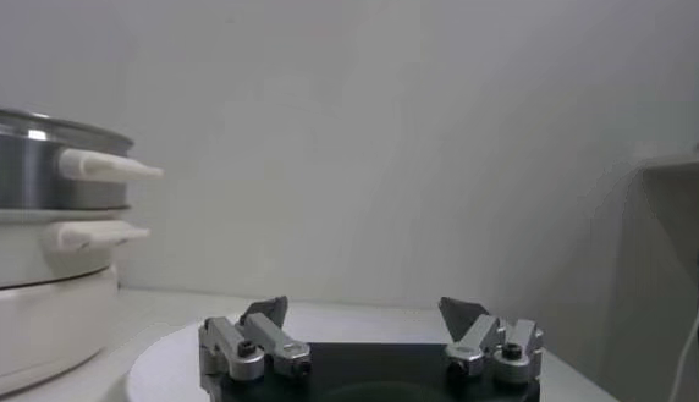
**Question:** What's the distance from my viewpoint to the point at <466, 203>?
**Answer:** About 0.697 m from the camera.

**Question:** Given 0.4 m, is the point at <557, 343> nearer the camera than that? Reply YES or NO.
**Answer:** NO

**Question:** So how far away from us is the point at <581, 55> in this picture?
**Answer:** Around 0.694 m.

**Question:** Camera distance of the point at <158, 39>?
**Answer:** Maybe 0.661 m.

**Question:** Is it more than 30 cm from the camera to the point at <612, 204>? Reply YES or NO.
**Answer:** YES

